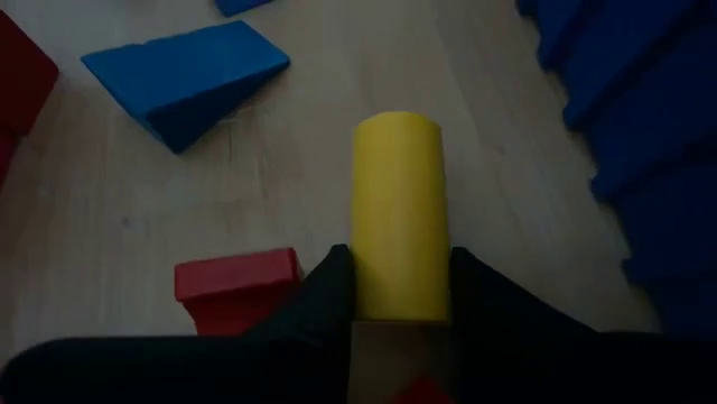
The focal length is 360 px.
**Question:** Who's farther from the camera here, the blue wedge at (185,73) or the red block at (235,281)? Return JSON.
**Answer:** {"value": "blue wedge"}

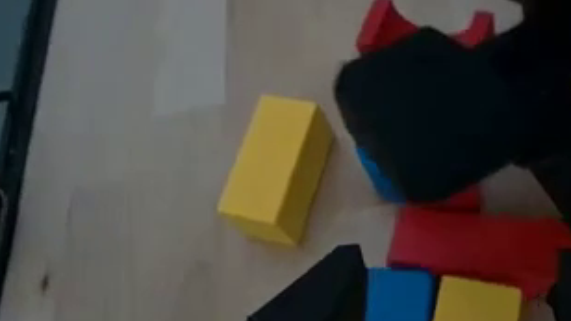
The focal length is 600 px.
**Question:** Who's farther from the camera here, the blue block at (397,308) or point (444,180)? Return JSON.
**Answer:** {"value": "blue block at (397,308)"}

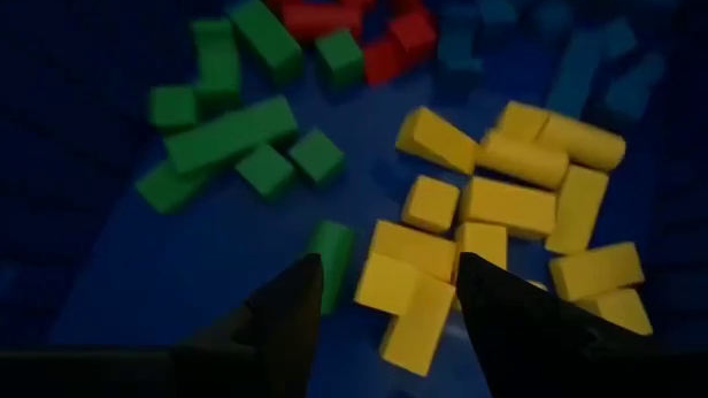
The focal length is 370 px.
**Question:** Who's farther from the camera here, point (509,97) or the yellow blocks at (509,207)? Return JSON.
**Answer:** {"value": "point (509,97)"}

